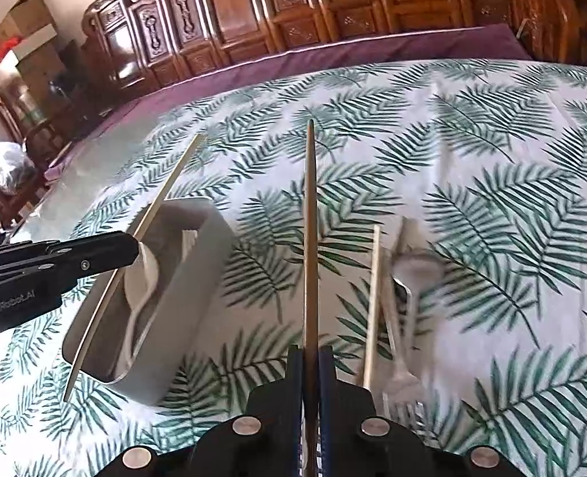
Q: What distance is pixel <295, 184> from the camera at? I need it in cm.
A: 40.8
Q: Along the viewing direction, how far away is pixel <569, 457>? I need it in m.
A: 0.137
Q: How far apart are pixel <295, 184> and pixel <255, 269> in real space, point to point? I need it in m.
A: 0.121
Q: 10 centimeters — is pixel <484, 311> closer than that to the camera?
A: Nope
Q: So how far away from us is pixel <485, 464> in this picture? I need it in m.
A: 0.056
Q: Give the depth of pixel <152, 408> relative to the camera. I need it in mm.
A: 270
